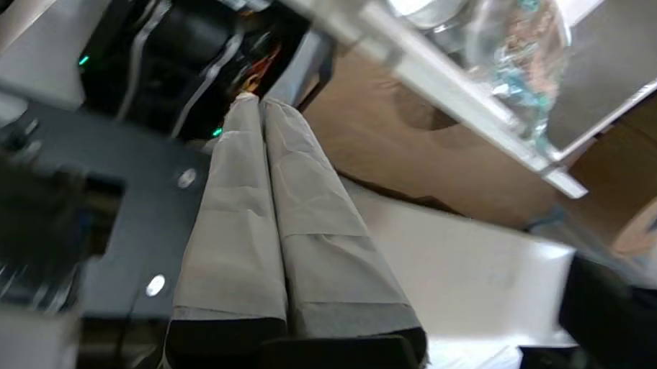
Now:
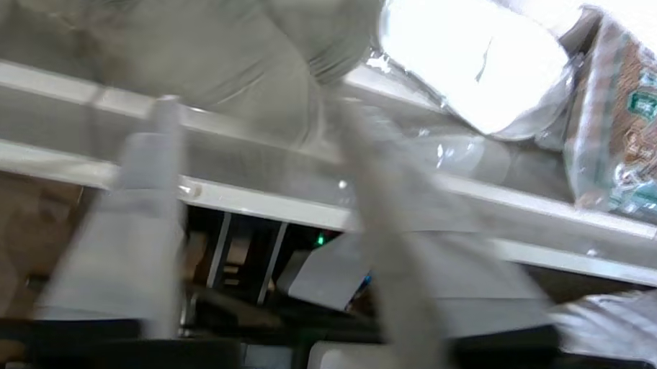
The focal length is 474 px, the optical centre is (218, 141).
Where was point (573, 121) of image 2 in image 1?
[475, 9]
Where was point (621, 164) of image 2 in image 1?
[505, 47]
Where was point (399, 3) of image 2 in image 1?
out of view
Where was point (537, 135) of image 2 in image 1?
[437, 27]
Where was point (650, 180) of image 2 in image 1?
[519, 67]
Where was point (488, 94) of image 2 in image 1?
out of view
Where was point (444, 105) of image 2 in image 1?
out of view
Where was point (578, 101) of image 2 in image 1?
out of view
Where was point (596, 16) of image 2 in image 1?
out of view
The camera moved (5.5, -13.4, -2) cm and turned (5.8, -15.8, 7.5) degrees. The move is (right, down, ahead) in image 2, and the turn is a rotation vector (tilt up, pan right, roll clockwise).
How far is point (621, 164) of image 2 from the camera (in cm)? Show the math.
Same point in image 1: (505, 47)
Lens distortion: small
Corrected for the turn = (505, 47) rotated by (-5.8, 15.8, -7.5) degrees = (699, 25)
Parallax in y = 25 - 164 = -139 px
Pixels from centre = 25 - 141 = -116 px
Depth = (focal length × move down - pixels from centre × move ahead) / parallax = (474 × (-13.4) - (-116) × (-2)) / (-139) = (-6351.6 - 232) / (-139) = -6583.6 / (-139) = 47.4 cm
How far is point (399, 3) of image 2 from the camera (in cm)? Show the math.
Same point in image 1: out of view, so can't triangulate
Depth ≈ 43.9 cm
